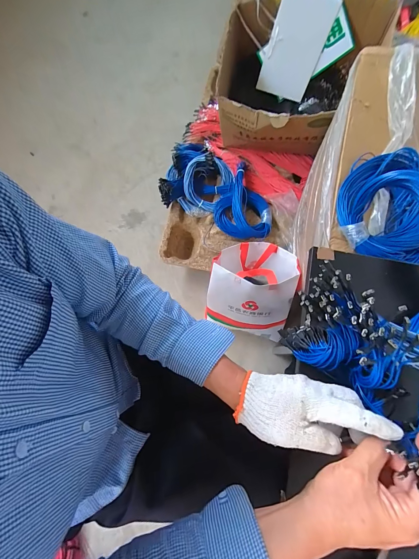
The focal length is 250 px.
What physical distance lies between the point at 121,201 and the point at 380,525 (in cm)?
130.4

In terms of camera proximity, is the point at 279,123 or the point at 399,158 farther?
the point at 279,123

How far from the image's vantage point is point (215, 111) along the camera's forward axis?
1.139m

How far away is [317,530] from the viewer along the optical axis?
23.7 cm

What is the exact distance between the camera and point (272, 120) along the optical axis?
816 millimetres

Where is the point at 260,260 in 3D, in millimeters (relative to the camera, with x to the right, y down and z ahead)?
(181, -69, 894)

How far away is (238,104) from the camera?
823 millimetres

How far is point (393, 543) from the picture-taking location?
0.728 feet

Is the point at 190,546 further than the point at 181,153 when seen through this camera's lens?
No

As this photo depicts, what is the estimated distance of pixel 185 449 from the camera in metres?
0.422

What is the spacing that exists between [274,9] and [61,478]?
4.815ft

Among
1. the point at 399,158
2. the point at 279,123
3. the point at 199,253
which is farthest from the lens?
the point at 199,253

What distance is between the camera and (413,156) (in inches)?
20.82

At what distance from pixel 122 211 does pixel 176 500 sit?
1.129m

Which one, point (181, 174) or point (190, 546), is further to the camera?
point (181, 174)

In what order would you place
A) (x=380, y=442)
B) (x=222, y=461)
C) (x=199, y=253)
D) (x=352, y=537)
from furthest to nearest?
(x=199, y=253), (x=222, y=461), (x=380, y=442), (x=352, y=537)

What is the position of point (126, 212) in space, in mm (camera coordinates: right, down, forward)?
(-396, -318, 1196)

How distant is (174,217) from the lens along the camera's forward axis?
40.87 inches

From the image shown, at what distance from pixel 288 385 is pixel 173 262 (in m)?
0.763

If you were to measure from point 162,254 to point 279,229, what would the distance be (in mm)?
487

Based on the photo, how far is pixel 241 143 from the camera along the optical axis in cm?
103.4

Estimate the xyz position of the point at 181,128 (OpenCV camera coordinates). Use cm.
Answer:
(-13.8, -73.9, 122.9)

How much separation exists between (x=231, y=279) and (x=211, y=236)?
0.352 m
